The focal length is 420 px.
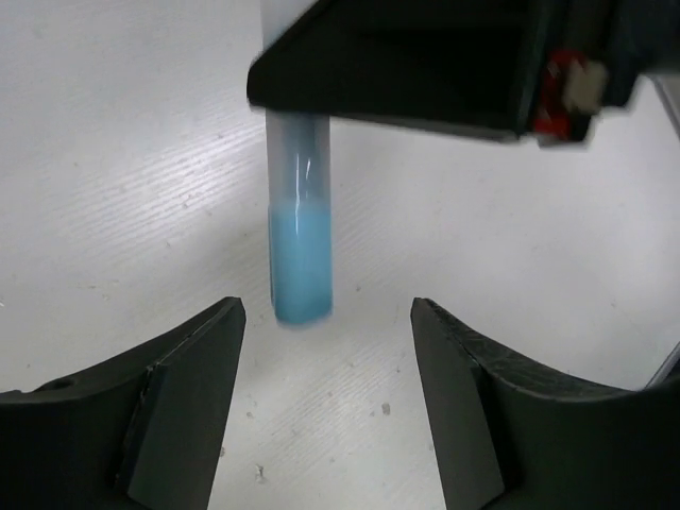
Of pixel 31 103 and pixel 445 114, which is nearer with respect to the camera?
pixel 445 114

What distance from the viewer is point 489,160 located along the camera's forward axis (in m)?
0.346

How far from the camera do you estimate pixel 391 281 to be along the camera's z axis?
0.294m

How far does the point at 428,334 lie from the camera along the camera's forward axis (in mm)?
121

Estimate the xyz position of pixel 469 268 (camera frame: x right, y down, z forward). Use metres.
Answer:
(0.098, 0.006, 0.323)

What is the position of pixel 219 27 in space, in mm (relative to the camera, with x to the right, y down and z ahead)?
(-80, -150, 265)

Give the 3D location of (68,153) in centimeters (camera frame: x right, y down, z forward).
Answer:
(-14.8, -5.8, 22.2)

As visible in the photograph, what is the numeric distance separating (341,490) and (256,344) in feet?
0.353

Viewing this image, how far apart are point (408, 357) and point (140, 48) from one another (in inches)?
10.21

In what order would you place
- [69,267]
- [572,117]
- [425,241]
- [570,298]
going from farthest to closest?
1. [570,298]
2. [425,241]
3. [69,267]
4. [572,117]

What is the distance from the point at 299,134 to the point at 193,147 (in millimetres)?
145

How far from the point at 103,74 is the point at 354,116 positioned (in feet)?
0.647

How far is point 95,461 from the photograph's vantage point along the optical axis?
0.204 ft

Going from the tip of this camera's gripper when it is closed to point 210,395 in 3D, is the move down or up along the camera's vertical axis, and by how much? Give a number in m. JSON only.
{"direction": "down", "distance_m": 0.021}

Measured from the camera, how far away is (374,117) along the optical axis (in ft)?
0.354

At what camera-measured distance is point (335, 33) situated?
0.110m

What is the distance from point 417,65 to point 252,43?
21.3 centimetres

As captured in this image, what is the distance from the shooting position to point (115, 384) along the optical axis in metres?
0.073

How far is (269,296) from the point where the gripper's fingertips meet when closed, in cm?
11.5

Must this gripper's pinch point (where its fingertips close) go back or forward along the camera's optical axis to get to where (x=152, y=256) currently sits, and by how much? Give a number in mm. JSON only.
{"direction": "forward", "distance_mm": 83}

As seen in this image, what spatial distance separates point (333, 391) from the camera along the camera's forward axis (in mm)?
266

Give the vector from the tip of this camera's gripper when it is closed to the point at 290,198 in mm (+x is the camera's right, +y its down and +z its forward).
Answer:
(-11, -36, -18)

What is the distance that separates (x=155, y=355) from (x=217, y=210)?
0.559 ft

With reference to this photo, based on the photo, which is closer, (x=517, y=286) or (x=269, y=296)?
(x=269, y=296)

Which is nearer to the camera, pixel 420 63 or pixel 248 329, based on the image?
pixel 420 63

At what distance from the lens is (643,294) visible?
40.8 cm

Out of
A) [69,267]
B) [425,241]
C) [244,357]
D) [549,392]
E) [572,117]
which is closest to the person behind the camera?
[549,392]
